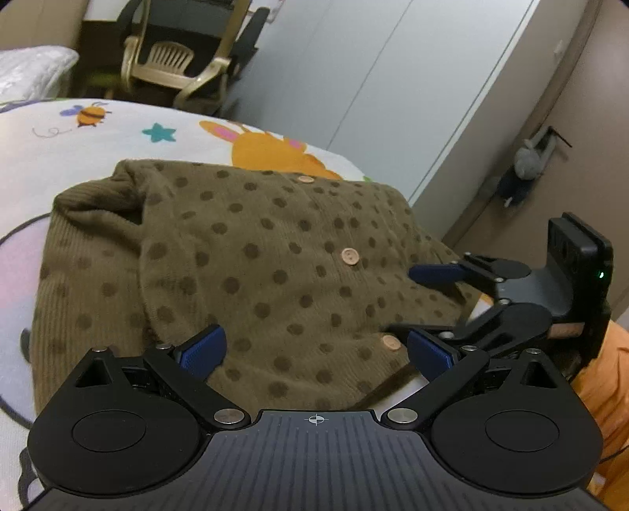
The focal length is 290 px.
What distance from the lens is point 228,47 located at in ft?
2.84

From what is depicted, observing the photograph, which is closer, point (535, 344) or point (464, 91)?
point (535, 344)

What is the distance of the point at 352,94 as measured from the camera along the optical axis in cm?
92.6

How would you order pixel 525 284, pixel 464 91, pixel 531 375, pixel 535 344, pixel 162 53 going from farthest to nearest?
pixel 162 53, pixel 464 91, pixel 525 284, pixel 535 344, pixel 531 375

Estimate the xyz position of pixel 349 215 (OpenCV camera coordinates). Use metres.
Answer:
(0.030, -0.042, 0.267)

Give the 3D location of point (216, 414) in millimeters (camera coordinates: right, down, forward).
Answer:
(-24, 37, 62)

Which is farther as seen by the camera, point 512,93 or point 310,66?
point 310,66

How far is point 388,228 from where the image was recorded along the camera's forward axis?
299 mm

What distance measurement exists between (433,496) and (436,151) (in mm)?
870

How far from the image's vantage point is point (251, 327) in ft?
0.56

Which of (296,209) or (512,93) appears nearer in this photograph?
(296,209)

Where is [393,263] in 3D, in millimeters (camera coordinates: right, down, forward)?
(75, 2, 283)

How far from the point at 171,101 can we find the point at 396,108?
0.87 m

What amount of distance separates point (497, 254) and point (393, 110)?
0.78 metres

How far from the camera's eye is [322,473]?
0.04 m

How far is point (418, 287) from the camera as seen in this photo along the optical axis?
0.29 meters

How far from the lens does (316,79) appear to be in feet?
3.37

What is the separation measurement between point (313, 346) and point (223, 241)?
3.44 inches

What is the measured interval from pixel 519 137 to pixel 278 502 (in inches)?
54.66

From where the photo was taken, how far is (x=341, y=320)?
205 millimetres

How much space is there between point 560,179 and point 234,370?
1.34 m

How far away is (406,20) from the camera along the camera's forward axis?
2.300ft

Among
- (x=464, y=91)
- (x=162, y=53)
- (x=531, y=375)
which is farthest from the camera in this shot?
(x=162, y=53)
